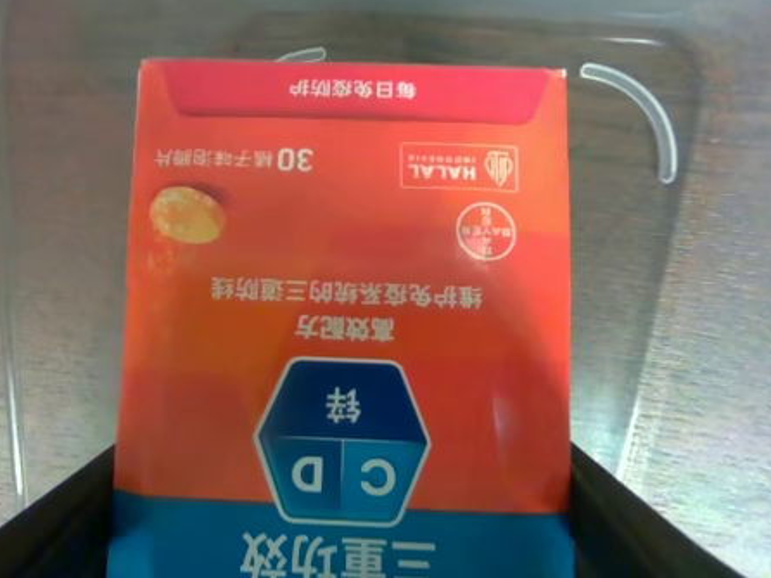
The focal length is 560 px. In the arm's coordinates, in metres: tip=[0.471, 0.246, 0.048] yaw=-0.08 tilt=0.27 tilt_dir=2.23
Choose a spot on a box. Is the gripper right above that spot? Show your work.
Box: at (344, 438)
Going straight down, the gripper lands at: (313, 470)
Gap right in the image ≈ 0.008 m
Gap up in the image ≈ 0.017 m
Image right, in the arm's axes = (cos(yaw), sin(yaw)) = (cos(-0.08), sin(-0.08)) = (0.997, -0.080)
Image up, in the arm's axes = (-sin(yaw), cos(yaw)) = (0.080, 0.997)
Move = gap right * image right + gap up * image up = 0.008 * (0.997, -0.080) + 0.017 * (0.080, 0.997) = (0.009, 0.016) m
Goal = tip + move = (0.471, 0.246) + (0.009, 0.016) = (0.480, 0.262) m
Distance to move = sqrt(0.009^2 + 0.016^2) = 0.018 m
Lined up (within 0.02 m)? 0.018 < 0.02, so yes
